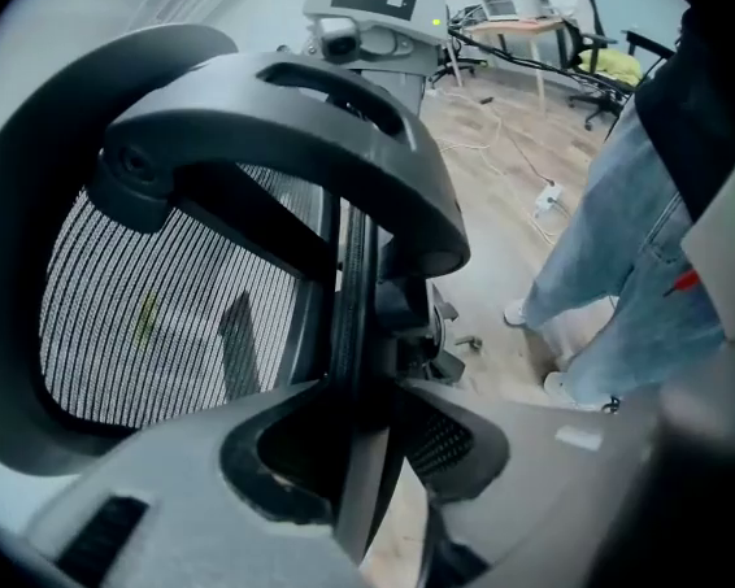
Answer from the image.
[request] How much extra distance from the camera does point column 472, row 242 have compared with point column 487, row 316? Tell me briefly.
[reply] My estimate is 6.3 in.
[request] Where along the depth axis is point column 514, row 369, counting from the camera? Tell me briefly.
[reply] Depth: 29.8 in.
[request] how far away is point column 474, row 367 from the camera in this shot
Tell me briefly.
[reply] Roughly 33.4 in from the viewpoint.
[request] Depth reading at point column 468, row 374? Tell me briefly.
[reply] Its depth is about 33.6 in.
[request] Give the 3D distance separating point column 483, row 351 and point column 487, row 316. Tell me briefly.
[reply] Somewhere around 6.8 in.
[request] Find the depth of point column 483, row 351. Tell me briefly.
[reply] Around 33.7 in.
[request] Camera distance of point column 459, row 331? Tell me briefly.
[reply] Around 37.1 in.
